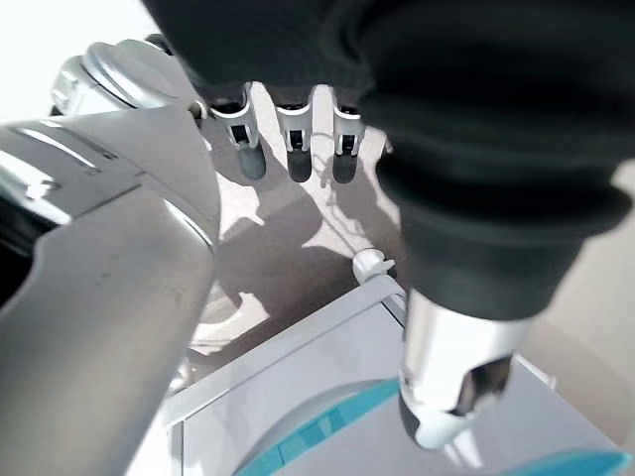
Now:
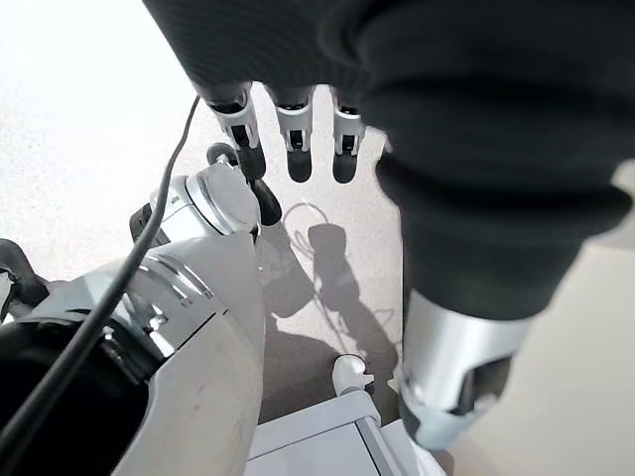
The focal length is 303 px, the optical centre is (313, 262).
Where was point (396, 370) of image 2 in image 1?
hidden
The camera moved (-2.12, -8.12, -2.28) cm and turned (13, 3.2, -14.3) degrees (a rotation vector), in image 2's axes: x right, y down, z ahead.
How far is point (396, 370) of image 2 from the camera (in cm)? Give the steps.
In image 1: hidden, so can't triangulate
Estimated depth ≈ 87.4 cm
